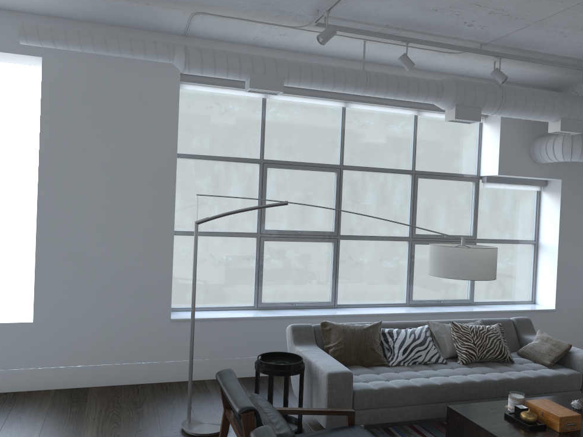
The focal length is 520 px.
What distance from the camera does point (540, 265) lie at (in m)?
6.56

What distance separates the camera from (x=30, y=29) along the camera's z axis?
152 inches

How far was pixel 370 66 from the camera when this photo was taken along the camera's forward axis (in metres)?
5.46

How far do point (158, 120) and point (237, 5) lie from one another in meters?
1.33

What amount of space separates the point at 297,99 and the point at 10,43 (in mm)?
2683

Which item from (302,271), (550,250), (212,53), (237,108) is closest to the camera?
(212,53)

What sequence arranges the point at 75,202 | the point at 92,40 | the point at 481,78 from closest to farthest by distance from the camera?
1. the point at 92,40
2. the point at 75,202
3. the point at 481,78

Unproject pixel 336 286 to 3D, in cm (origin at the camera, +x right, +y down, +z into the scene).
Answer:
(50, 75, 577)

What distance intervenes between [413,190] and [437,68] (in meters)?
1.36

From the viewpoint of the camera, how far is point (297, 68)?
4.47 meters

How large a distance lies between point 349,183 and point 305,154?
7.78 feet

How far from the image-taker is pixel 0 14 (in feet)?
14.4

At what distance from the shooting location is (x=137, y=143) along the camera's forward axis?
4753mm

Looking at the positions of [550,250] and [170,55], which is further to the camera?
[550,250]

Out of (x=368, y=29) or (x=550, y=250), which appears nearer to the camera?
(x=368, y=29)

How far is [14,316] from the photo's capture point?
472cm

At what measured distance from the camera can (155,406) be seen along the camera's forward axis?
429 cm

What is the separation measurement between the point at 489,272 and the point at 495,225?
25508 mm

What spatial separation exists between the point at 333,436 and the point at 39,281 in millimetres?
2911

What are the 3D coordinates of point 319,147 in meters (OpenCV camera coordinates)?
(1.22, -3.11, 22.98)

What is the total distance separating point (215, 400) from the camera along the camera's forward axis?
14.7ft

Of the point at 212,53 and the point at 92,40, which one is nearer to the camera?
the point at 92,40

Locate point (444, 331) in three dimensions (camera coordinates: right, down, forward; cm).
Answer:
(137, 101, 467)
